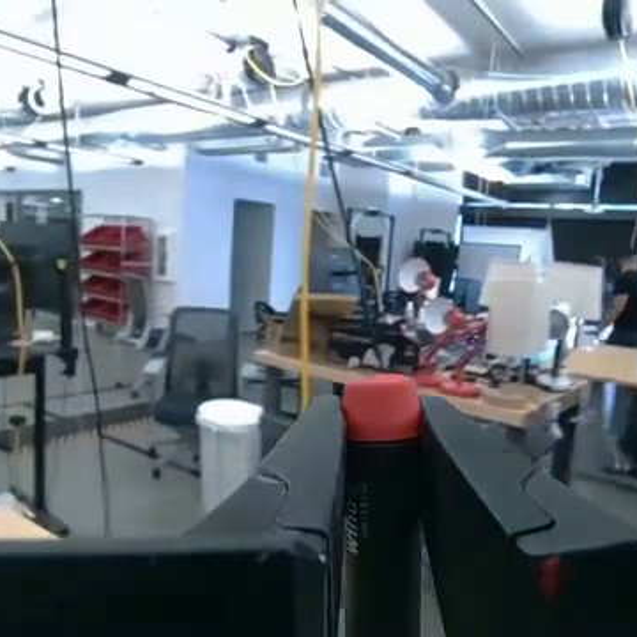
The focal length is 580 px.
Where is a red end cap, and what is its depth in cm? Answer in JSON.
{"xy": [381, 407], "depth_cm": 9.4}
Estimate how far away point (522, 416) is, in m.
1.828
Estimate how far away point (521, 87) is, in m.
4.054
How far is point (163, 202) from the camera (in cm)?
532.6
